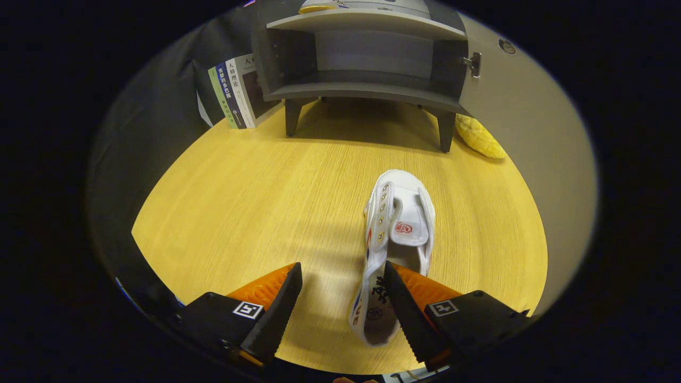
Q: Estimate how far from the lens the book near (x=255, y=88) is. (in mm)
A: 310 millimeters
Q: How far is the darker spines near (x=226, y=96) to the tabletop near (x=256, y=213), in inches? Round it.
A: 15 inches
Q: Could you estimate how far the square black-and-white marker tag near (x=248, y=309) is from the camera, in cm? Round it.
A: 6 centimeters
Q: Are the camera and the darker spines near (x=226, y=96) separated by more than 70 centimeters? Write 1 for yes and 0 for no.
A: 0
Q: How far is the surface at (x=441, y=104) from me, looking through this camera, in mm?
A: 200 millimeters
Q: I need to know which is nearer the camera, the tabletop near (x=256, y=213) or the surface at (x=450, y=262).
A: the surface at (x=450, y=262)
